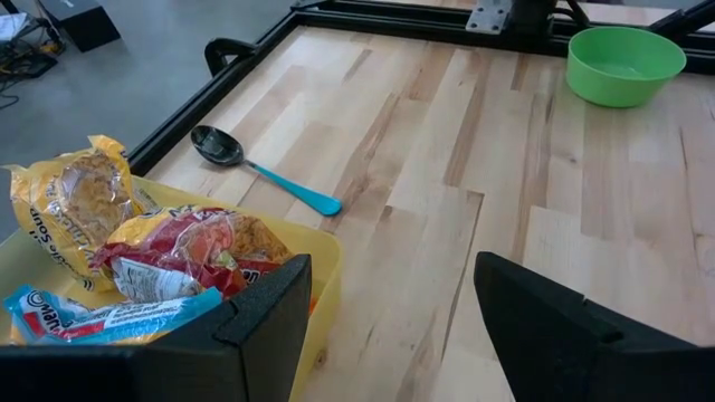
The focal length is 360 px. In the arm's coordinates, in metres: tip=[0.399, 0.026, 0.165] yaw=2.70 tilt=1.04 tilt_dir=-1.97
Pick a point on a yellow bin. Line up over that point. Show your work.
Yellow bin: at (28, 267)
Going straight down, the gripper lands at: (393, 400)
Gap right in the picture ~ -0.288 m
Gap up in the picture ~ 0.090 m
Picture right, in the arm's axes = (cos(yaw), sin(yaw)) = (cos(2.70), sin(2.70)) = (-0.904, 0.427)
Picture up, in the arm's axes = (-sin(yaw), cos(yaw)) = (-0.427, -0.904)
Move = gap right * picture right + gap up * picture up = -0.288 * (-0.904, 0.427) + 0.090 * (-0.427, -0.904) = (0.222, -0.204) m
Goal = tip + move = (0.399, 0.026) + (0.222, -0.204) = (0.621, -0.178) m
Length of the move = sqrt(0.222**2 + (-0.204)**2) = 0.301 m
Lined up already (within 0.02 m)? 0.301 >= 0.02, so no
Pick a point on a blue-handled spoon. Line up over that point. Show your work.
Blue-handled spoon: at (217, 145)
Going straight down, the gripper lands at: (393, 400)
Gap right in the picture ~ -0.182 m
Gap up in the picture ~ 0.252 m
Picture right, in the arm's axes = (cos(yaw), sin(yaw)) = (cos(2.70), sin(2.70)) = (-0.904, 0.427)
Picture up, in the arm's axes = (-sin(yaw), cos(yaw)) = (-0.427, -0.904)
Move = gap right * picture right + gap up * picture up = -0.182 * (-0.904, 0.427) + 0.252 * (-0.427, -0.904) = (0.057, -0.306) m
Goal = tip + move = (0.399, 0.026) + (0.057, -0.306) = (0.456, -0.280) m
Length of the move = sqrt(0.057**2 + (-0.306)**2) = 0.311 m
Lined up already (within 0.02 m)? 0.311 >= 0.02, so no
